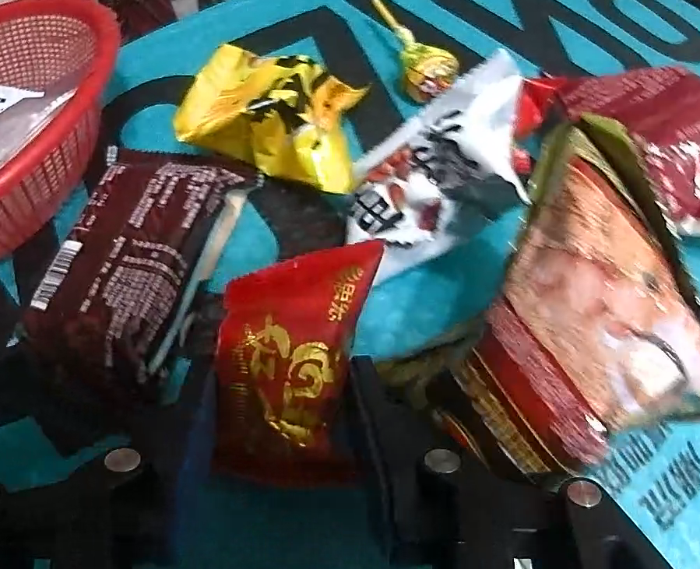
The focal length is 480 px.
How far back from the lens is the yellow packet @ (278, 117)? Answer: It's roughly 15.8 centimetres from the lens.
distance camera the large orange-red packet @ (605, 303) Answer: It's about 8.5 centimetres away.
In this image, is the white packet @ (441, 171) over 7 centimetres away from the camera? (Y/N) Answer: Y
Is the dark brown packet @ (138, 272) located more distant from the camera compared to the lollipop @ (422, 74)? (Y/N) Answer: N
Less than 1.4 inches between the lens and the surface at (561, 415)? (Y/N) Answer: N
